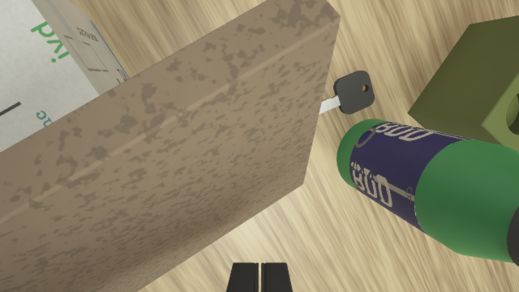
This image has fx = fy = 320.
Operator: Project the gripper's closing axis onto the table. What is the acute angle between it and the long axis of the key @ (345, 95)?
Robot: 21°.
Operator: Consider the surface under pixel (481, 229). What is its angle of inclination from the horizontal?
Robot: 68°.
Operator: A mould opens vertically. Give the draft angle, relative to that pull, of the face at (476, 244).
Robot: 22°.
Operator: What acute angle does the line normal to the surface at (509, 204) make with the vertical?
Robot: 68°.
